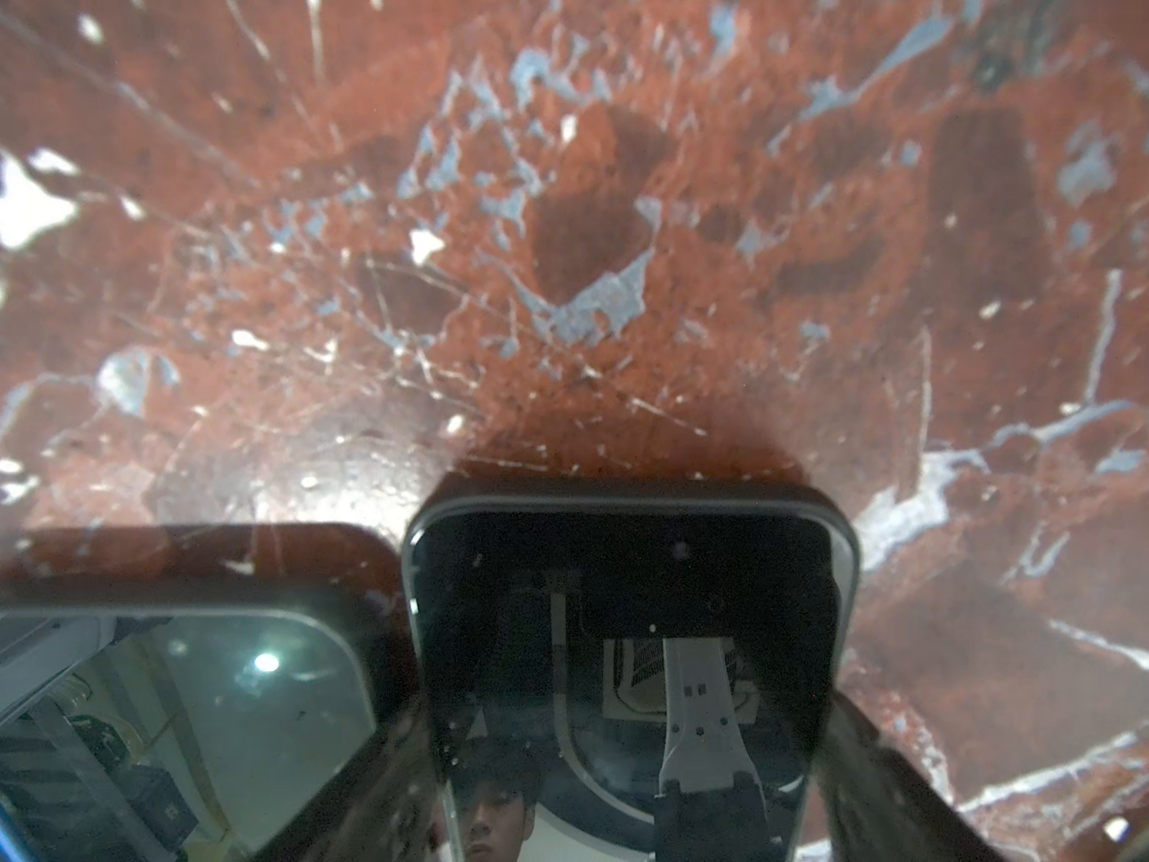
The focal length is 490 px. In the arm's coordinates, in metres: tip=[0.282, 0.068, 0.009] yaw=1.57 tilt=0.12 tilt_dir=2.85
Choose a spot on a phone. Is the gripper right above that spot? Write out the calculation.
Phone: pixel (630, 618)
Going straight down, the gripper lands at: (625, 710)
Offset right in the image ≈ 0.001 m
Offset up in the image ≈ 0.024 m
Image right, in the arm's axes = (cos(yaw), sin(yaw)) = (cos(1.57), sin(1.57)) = (0.001, 1.000)
Image up, in the arm's axes = (-sin(yaw), cos(yaw)) = (-1.000, 0.001)
Move = offset right * image right + offset up * image up = 0.001 * (0.001, 1.000) + 0.024 * (-1.000, 0.001) = (-0.024, 0.001) m
Target = tip + move = (0.282, 0.068) + (-0.024, 0.001) = (0.258, 0.069) m
Distance to move = sqrt((-0.024)^2 + 0.001^2) = 0.024 m
Lined up (within 0.02 m)? 0.024 >= 0.02, so no
